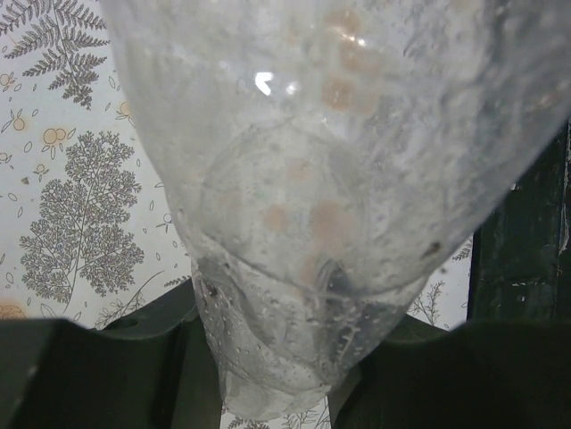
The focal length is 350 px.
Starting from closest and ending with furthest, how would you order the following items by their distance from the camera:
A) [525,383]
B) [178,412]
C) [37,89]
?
[525,383], [178,412], [37,89]

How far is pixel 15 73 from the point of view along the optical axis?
25.4 centimetres

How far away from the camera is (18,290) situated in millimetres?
257

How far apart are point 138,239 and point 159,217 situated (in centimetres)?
2.3

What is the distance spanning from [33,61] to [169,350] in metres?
0.286

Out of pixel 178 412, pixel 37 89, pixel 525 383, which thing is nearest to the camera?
pixel 525 383

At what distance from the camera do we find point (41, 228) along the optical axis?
256 millimetres

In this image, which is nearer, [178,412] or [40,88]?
[178,412]

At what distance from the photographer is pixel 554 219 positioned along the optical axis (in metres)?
0.273

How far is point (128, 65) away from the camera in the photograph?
247 mm

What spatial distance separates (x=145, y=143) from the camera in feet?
0.831

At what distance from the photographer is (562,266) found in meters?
0.273

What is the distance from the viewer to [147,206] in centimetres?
25.9

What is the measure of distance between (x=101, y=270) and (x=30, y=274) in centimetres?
5.2

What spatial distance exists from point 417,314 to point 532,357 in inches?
10.04

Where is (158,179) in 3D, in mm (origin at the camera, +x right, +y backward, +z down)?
(-89, -258, -28)

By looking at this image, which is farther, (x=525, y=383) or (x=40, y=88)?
(x=40, y=88)

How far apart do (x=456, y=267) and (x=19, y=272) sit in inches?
12.99

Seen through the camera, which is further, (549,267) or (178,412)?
(549,267)

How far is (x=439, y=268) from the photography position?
0.268 metres

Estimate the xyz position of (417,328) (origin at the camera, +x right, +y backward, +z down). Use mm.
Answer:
(30, -74, 23)

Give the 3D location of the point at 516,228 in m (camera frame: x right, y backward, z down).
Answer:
(0.188, -0.274, 0.008)

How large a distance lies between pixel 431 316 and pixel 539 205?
0.405 feet
